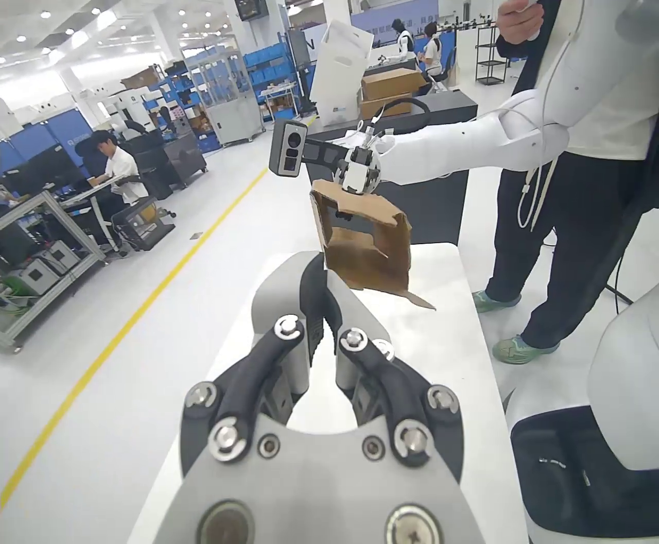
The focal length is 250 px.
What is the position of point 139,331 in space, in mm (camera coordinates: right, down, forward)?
(-1305, 405, 1718)

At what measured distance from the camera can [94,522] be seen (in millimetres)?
914

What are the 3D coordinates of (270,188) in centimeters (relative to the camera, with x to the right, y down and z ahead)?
(-65.2, -110.7, 314.6)

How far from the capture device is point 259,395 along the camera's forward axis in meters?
0.070

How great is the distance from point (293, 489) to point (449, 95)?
1.489 metres

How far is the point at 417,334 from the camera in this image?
0.522 m

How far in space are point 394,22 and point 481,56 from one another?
218.1 centimetres

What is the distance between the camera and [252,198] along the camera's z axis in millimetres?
3041

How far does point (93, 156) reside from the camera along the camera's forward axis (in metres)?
2.678

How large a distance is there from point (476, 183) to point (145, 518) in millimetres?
2775

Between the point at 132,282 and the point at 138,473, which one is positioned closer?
the point at 138,473

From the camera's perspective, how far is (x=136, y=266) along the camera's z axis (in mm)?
2444

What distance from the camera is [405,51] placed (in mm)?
4072

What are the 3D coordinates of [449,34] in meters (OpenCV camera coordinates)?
(2.573, -4.833, 4.548)

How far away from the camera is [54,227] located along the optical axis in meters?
2.400

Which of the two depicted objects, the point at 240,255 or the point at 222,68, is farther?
the point at 222,68

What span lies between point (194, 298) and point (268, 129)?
18.489 ft

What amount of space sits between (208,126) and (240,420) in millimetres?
6798

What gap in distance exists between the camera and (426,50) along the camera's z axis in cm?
394.1

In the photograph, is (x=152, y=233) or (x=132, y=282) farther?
(x=152, y=233)

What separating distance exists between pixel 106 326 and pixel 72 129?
4604 millimetres

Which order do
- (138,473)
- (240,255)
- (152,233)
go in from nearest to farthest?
(138,473) → (240,255) → (152,233)

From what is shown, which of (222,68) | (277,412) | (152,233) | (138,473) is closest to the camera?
(277,412)
